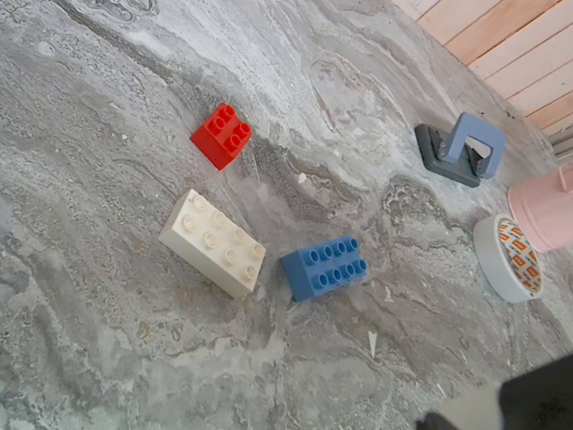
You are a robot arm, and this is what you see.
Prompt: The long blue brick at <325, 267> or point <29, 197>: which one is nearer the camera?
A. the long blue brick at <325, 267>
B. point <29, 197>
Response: B

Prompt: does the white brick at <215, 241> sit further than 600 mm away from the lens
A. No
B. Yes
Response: A

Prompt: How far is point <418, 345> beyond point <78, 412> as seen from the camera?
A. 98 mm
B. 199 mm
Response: B

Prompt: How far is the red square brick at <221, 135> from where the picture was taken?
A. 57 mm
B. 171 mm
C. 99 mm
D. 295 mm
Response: D

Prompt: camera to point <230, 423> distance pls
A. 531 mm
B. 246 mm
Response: B

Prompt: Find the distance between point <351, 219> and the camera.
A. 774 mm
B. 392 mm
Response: B

